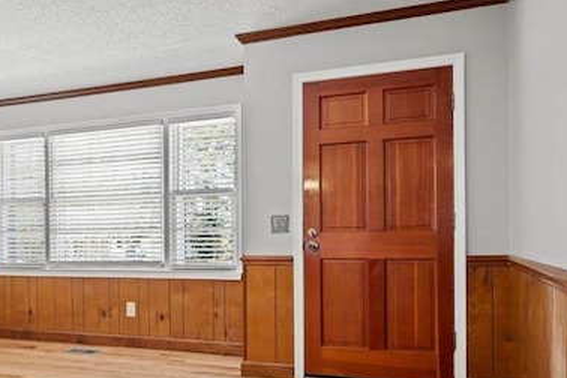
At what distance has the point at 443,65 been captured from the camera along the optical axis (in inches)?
118

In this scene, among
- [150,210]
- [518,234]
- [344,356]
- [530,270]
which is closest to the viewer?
[530,270]

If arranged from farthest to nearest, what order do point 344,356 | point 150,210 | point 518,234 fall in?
point 150,210
point 344,356
point 518,234

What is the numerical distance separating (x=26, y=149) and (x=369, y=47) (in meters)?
3.49

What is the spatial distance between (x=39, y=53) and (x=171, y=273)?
6.41 ft

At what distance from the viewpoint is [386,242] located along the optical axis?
9.81 feet

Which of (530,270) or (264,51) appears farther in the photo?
(264,51)

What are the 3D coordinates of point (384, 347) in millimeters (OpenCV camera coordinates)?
(620, 970, 2935)

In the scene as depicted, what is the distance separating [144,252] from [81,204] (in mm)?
794

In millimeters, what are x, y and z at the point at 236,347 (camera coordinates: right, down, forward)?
(-384, 1294, 3949)

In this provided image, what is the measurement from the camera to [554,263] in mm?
1488

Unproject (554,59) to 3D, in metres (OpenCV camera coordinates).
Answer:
(0.84, -0.40, 1.56)

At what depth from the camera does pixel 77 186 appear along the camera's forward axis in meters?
4.63

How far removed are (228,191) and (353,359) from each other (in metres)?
1.75

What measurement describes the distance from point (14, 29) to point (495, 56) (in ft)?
10.0

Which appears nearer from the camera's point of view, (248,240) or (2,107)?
(248,240)

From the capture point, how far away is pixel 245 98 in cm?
344

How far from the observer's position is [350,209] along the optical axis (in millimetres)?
3097

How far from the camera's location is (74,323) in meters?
4.50

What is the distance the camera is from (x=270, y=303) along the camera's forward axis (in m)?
3.24

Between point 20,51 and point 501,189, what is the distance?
11.4 feet

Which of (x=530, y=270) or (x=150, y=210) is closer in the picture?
(x=530, y=270)

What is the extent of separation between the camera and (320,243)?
315cm
